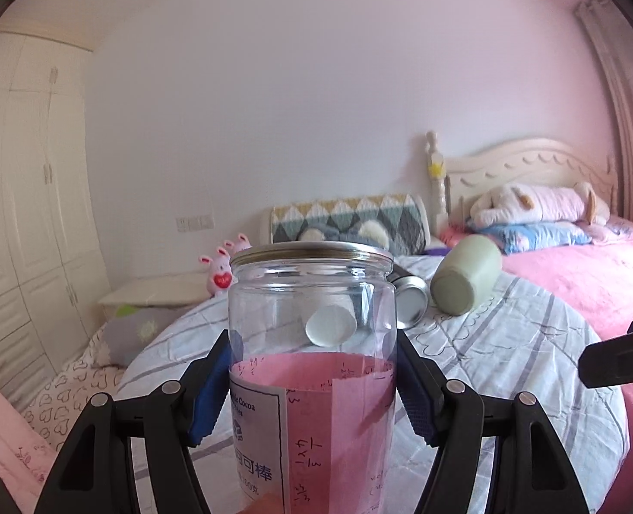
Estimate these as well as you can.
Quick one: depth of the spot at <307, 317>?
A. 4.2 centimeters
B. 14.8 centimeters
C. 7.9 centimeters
C
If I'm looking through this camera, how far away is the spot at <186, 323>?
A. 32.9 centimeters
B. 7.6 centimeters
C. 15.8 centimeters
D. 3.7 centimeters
A
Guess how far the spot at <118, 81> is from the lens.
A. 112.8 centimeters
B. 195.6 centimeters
A
